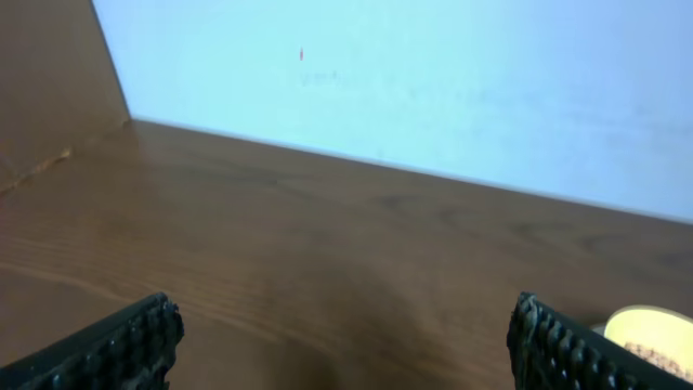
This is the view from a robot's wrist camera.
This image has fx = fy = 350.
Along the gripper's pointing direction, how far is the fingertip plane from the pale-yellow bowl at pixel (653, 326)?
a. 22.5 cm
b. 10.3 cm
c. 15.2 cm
c.
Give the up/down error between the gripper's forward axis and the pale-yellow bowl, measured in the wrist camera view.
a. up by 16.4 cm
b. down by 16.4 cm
b.
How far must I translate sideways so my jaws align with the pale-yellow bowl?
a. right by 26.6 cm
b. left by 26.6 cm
a.
